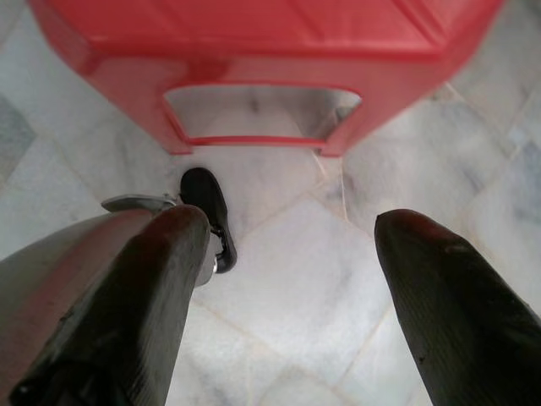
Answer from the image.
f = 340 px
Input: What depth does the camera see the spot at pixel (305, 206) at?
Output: 24.7 in
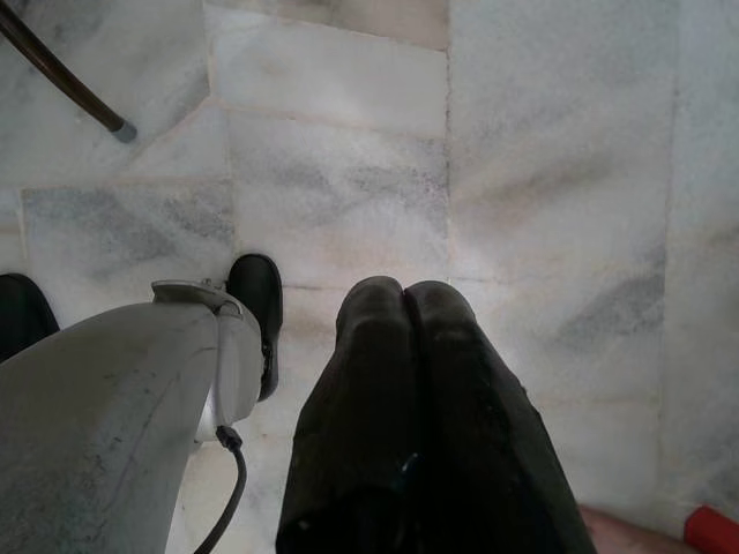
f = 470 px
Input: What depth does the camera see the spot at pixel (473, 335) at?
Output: 2.8 in
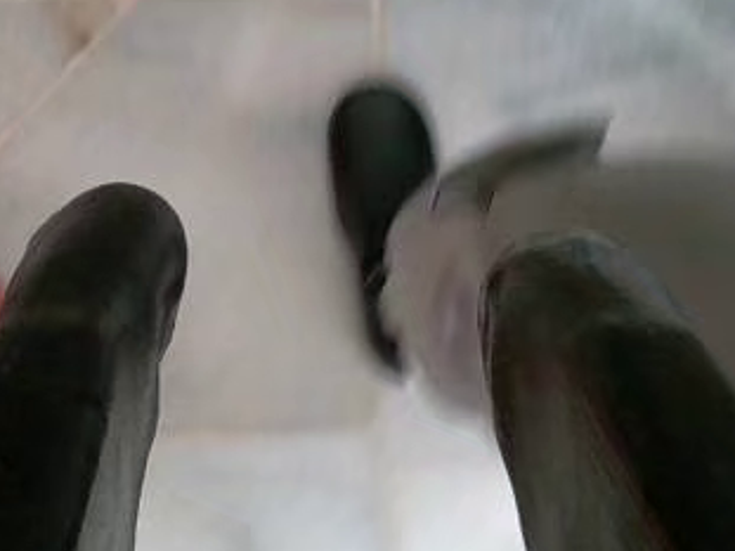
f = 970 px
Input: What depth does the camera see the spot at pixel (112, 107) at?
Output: 24.2 in
